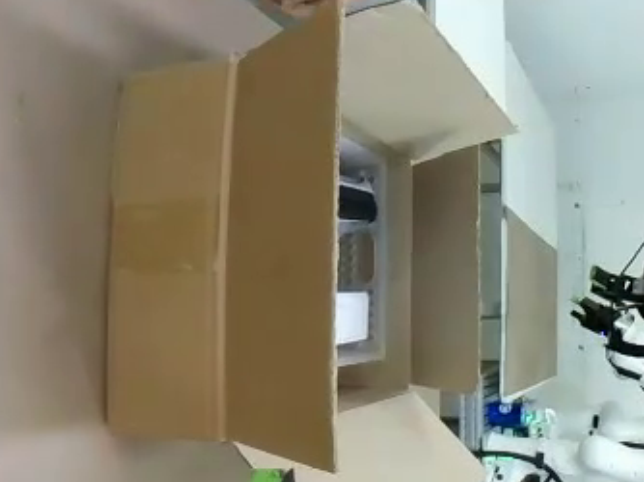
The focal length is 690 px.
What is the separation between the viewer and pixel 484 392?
6.507 ft

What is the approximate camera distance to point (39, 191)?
0.43 m

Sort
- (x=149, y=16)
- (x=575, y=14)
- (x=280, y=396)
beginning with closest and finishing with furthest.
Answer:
(x=280, y=396) < (x=149, y=16) < (x=575, y=14)

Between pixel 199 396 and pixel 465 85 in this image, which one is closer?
pixel 199 396

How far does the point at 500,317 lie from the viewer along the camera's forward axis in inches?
77.91

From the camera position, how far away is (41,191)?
1.414 feet

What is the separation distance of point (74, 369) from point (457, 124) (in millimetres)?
413

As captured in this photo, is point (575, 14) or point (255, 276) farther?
point (575, 14)

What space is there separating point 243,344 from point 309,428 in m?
0.07

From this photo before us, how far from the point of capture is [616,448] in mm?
1867

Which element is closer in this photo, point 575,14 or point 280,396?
point 280,396

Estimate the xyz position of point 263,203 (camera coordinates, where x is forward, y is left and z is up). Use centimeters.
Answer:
(42.5, 3.6, 2.3)

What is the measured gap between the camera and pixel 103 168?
0.48 metres

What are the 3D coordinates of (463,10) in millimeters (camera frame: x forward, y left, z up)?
(1412, -288, 496)

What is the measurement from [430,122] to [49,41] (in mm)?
358

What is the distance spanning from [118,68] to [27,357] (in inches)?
8.59

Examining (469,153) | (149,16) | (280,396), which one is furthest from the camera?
(469,153)

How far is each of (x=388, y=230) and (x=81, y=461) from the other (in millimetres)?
394

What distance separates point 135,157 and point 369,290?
1.005ft

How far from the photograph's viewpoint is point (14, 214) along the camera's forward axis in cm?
41.0

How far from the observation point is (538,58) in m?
2.99

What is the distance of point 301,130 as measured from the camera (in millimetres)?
407

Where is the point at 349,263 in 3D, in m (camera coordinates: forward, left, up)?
(0.691, -0.027, -0.022)
